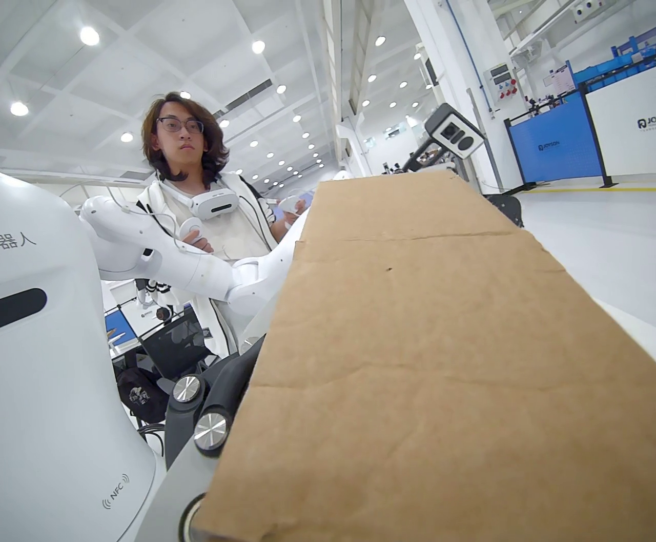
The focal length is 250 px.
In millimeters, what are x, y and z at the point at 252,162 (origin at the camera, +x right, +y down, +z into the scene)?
(-1241, -2270, 5258)

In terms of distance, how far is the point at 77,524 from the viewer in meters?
0.22

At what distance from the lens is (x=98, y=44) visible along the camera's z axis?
2.46 metres

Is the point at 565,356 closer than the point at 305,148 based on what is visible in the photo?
Yes

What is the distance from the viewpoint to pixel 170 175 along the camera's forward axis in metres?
0.72

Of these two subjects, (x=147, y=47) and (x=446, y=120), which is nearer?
(x=446, y=120)

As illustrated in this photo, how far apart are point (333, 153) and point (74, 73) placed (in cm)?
410.5

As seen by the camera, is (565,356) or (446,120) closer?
(565,356)

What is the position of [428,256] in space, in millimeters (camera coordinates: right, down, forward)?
(39, -4, 80)

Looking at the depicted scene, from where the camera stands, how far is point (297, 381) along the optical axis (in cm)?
5.7

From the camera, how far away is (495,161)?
3.04 metres

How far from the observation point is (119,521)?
24.8 cm

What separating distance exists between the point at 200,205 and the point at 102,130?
449.3 cm

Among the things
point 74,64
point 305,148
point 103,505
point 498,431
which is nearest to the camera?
point 498,431

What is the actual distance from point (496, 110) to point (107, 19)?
4.49 meters

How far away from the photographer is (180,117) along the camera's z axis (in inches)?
26.22

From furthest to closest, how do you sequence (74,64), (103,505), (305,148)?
(305,148) → (74,64) → (103,505)

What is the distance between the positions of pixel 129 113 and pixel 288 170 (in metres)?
2.74

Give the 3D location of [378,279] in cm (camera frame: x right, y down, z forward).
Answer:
(2.1, 0.4, 7.6)

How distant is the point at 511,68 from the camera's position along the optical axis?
2.63 meters

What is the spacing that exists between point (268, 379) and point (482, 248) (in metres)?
0.08

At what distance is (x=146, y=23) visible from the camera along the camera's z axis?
2486 millimetres

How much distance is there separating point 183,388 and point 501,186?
4205 millimetres
